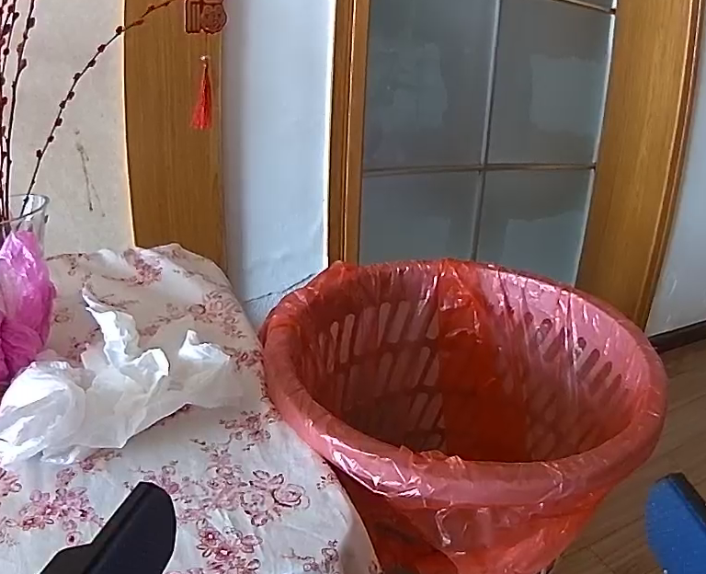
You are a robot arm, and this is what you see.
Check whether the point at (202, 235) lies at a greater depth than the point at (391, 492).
yes
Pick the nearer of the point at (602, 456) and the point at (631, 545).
point at (602, 456)
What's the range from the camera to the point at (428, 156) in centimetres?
144.1
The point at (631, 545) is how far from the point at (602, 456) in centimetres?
95.9
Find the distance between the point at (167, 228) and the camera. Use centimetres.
93.6
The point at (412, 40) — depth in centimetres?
129.5
